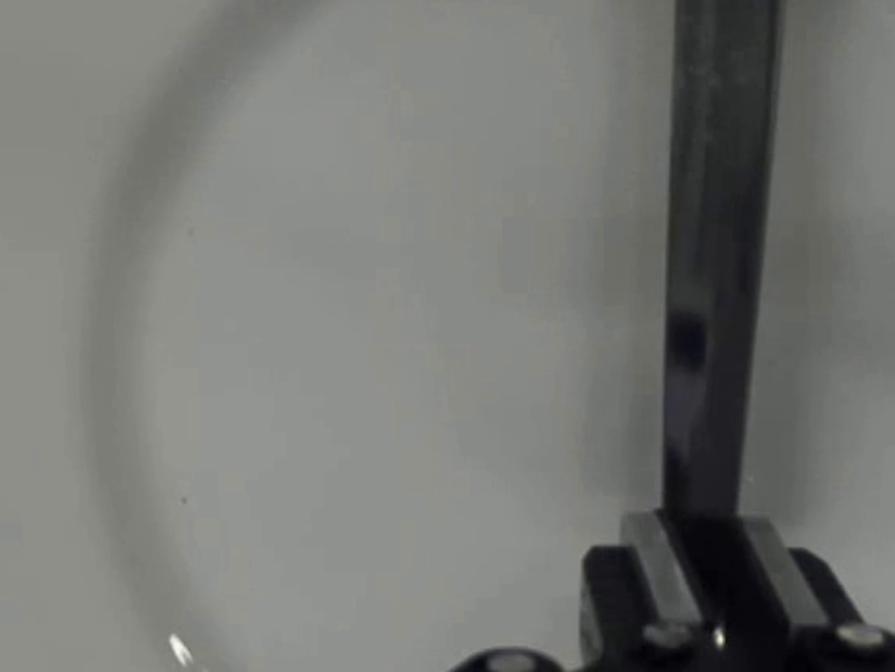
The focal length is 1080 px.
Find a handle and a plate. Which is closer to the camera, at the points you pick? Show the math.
Handle: at (719, 206), depth: about 16.0 cm
Plate: at (409, 286), depth: about 18.4 cm
Compare the depths: 16.0 < 18.4
Answer: handle
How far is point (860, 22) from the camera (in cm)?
16.2
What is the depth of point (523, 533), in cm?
18.9
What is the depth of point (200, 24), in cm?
17.6
